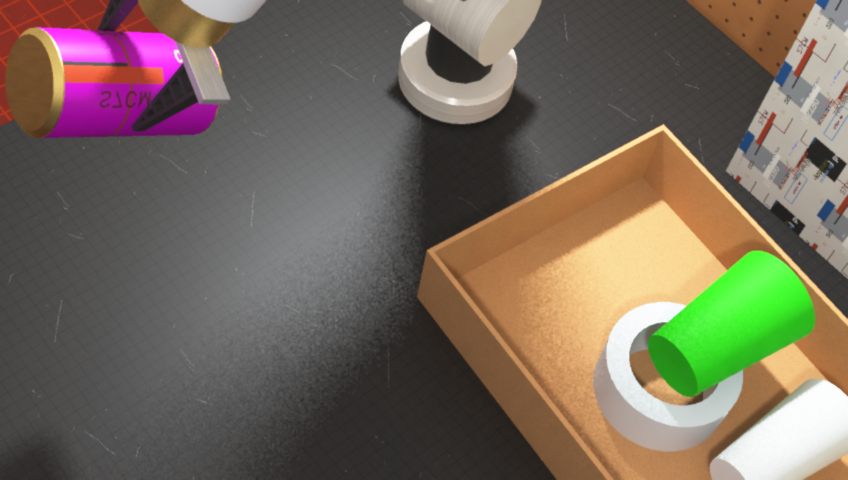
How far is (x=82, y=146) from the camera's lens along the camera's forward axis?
1102mm

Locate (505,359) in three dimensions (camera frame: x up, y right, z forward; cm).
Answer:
(-9.4, 6.4, 95.8)

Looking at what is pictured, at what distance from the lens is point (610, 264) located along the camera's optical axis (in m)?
1.09

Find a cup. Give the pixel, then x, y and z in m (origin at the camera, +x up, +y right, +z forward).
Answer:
(732,324), at (-0.065, 0.236, 0.937)

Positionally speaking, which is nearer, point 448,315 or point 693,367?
point 693,367

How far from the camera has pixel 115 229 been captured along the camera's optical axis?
1.06 m

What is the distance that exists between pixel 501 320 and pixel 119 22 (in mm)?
430

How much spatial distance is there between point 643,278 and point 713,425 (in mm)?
163

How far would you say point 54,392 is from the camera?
97.0 cm

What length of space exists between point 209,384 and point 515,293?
273 mm

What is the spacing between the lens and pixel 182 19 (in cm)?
69.2

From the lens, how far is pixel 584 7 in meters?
1.27

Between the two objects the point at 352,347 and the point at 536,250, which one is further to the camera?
the point at 536,250

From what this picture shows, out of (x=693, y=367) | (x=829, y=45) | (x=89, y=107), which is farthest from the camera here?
(x=829, y=45)

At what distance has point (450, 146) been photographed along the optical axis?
1149 mm

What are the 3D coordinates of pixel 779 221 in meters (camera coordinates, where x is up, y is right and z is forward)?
(0.017, 0.332, 1.143)

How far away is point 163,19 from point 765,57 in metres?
0.94

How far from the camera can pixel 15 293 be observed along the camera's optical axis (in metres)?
1.01
